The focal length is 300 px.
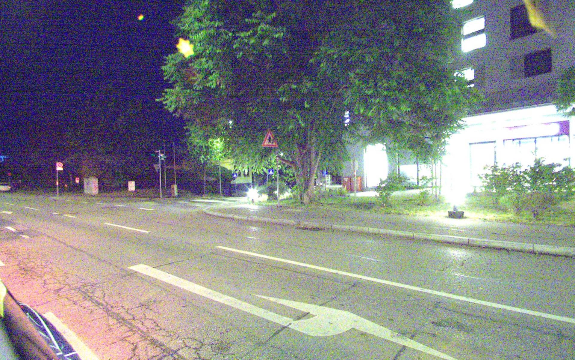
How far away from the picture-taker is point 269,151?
498 inches

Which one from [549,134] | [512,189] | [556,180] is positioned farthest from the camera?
[549,134]

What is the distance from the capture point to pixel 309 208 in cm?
1161

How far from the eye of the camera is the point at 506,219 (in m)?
7.98

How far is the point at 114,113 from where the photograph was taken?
2976 centimetres

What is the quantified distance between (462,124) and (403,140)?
2.21 meters

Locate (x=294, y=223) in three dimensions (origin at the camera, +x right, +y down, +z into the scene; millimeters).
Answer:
(339, 1332, 9162)

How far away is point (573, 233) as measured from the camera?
6256mm

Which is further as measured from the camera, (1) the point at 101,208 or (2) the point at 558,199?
(1) the point at 101,208

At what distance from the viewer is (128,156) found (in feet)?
95.9

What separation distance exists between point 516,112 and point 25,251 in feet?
66.1

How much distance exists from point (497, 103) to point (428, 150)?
35.6ft

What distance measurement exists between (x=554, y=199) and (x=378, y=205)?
5163 mm

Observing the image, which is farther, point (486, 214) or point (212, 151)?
point (212, 151)

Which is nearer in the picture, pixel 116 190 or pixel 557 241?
pixel 557 241

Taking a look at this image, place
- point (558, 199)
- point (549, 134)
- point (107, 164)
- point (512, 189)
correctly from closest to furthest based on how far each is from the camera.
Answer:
point (558, 199)
point (512, 189)
point (549, 134)
point (107, 164)

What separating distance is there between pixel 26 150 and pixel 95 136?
23.0 meters

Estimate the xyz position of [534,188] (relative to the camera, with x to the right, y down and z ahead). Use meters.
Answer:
(7.85, 0.28, 9.35)

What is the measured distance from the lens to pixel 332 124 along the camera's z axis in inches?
411

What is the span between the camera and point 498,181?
1010 cm

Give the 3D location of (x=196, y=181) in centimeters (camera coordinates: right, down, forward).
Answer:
(-1099, 30, 3797)

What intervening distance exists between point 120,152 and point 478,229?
3007cm

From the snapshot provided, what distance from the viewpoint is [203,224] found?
31.9 ft
